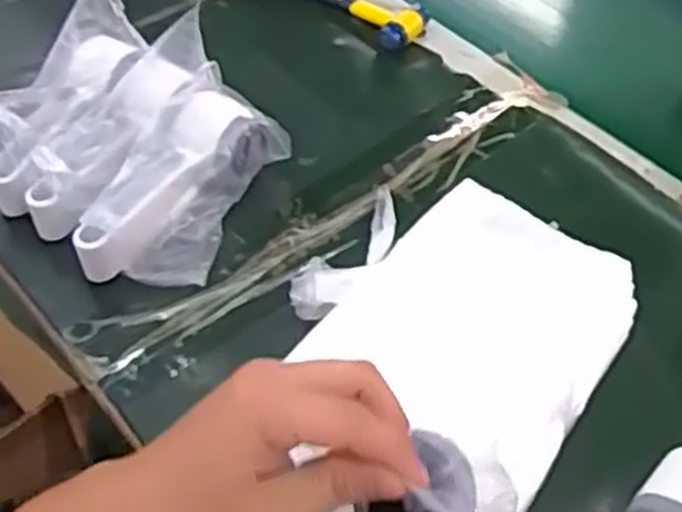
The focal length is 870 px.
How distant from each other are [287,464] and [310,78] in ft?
1.49

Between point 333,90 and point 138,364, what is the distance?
297 millimetres

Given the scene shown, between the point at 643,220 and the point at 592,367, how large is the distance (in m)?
0.15

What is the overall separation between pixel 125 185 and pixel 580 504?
13.86 inches

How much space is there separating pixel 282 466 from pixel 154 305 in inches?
10.43

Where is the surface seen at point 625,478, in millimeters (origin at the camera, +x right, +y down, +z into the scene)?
(169, 131, 515)

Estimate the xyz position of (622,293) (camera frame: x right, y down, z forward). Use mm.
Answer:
(185, 24, 564)

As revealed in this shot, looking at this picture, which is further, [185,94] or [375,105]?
[375,105]

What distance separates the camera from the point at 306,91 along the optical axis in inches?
28.92

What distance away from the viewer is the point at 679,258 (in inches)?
24.16

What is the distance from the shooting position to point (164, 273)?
1.958 feet

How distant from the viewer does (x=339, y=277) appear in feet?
1.74

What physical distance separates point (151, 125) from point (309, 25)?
233 mm

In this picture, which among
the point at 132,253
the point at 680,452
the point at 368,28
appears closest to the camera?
the point at 680,452

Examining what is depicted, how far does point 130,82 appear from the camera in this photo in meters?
0.64

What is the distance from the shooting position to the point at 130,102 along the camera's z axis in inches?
25.14

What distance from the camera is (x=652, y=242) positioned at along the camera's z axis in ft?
2.04

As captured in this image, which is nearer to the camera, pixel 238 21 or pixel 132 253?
pixel 132 253

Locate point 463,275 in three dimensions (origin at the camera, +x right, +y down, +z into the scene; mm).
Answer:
(80, 12, 567)

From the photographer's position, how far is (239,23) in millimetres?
796

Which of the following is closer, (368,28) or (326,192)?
(326,192)

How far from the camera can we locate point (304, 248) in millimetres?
620

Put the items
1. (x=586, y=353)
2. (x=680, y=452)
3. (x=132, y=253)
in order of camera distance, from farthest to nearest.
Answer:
(x=132, y=253) → (x=586, y=353) → (x=680, y=452)
